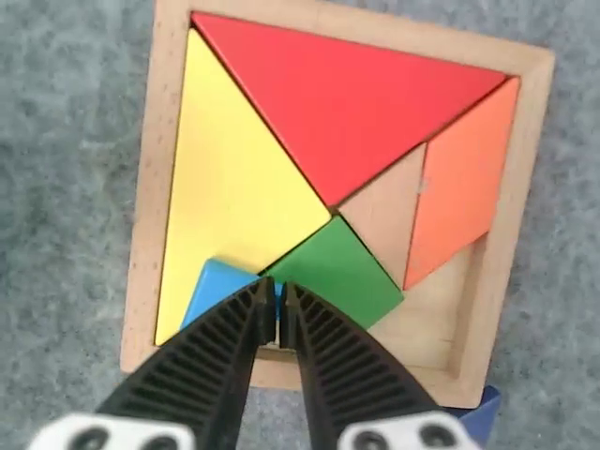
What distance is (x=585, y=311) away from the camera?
16.0 cm

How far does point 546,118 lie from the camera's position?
15.0 centimetres

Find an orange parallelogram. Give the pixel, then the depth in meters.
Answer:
(459, 187), 0.139 meters

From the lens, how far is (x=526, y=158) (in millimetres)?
140

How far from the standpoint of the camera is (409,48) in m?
0.133

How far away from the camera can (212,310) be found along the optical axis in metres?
0.106

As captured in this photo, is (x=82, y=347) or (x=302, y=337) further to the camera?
(x=82, y=347)

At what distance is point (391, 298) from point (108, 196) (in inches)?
3.90

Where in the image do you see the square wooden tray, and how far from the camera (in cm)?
(142,197), 13.1 cm

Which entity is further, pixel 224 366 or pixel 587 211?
pixel 587 211

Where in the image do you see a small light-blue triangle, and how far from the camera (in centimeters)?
(214, 286), 12.7 centimeters

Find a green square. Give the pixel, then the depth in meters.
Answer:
(337,267), 0.139 meters

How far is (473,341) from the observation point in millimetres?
147

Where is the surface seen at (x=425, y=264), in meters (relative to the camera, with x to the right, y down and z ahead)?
(0.039, 0.013, 0.141)

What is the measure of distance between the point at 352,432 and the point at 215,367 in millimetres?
32

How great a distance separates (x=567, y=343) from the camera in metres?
0.160

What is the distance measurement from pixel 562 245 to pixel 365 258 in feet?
0.249

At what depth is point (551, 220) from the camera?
6.05 inches

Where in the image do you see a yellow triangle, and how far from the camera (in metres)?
[225,197], 0.134 metres

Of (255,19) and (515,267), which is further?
(515,267)

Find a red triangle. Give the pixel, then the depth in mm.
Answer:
(347,112), 133 mm

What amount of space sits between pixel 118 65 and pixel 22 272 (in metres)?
0.074

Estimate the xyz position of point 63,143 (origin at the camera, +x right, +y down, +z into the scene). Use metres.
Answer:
(-0.078, -0.026, 0.135)
